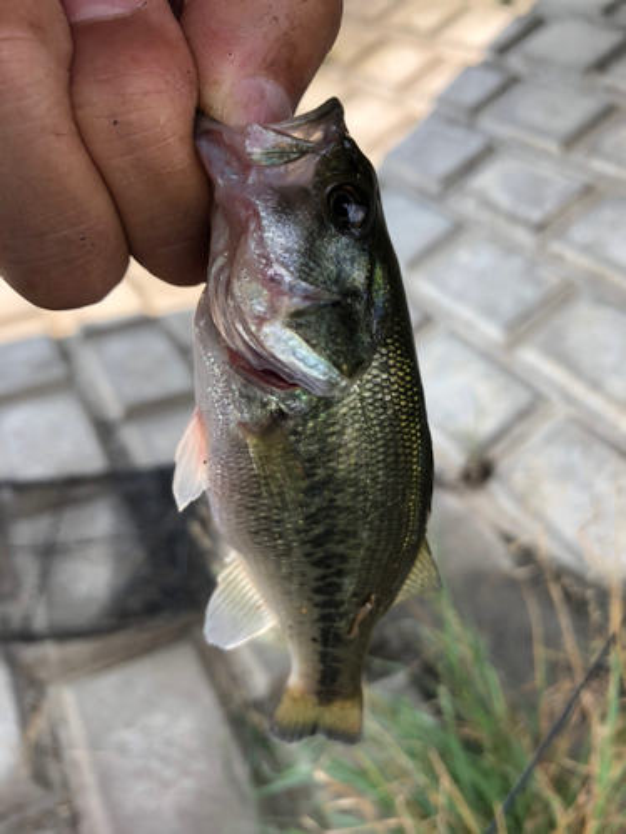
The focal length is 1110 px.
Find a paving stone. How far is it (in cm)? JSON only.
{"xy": [484, 284], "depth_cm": 131.7}
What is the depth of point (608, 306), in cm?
121.8
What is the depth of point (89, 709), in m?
0.955
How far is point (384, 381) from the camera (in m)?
0.577
